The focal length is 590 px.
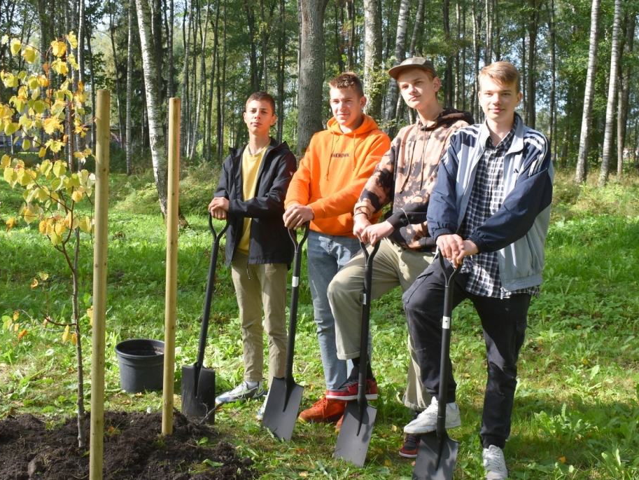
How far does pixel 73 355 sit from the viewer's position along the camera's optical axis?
5054mm

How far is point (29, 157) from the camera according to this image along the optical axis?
2392 centimetres

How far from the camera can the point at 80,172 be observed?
111 inches

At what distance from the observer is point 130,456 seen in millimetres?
3057

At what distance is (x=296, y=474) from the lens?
10.5 feet

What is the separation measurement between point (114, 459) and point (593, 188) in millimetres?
13563

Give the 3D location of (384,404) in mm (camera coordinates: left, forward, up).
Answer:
(-451, 4066, -1141)

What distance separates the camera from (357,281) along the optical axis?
351 cm

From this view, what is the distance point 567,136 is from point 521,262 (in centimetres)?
3332

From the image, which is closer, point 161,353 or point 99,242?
point 99,242

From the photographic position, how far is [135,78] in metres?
34.8

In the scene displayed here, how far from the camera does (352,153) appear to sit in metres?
3.74

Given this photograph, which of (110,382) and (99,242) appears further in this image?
(110,382)

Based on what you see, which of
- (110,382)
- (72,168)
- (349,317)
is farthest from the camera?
(110,382)

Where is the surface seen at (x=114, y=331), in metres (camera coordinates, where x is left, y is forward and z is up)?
(2.00, 5.68, -0.89)

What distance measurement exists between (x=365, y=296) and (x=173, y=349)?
3.68 ft

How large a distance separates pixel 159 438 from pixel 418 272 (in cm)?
175

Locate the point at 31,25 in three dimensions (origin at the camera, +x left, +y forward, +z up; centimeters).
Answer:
(1506, 3048, 1119)

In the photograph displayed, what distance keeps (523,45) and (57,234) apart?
97.4 feet

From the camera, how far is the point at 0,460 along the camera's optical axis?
307 cm

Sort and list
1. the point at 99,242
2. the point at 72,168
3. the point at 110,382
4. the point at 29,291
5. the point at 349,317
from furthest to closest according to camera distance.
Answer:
1. the point at 29,291
2. the point at 110,382
3. the point at 349,317
4. the point at 72,168
5. the point at 99,242

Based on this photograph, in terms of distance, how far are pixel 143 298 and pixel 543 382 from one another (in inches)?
172
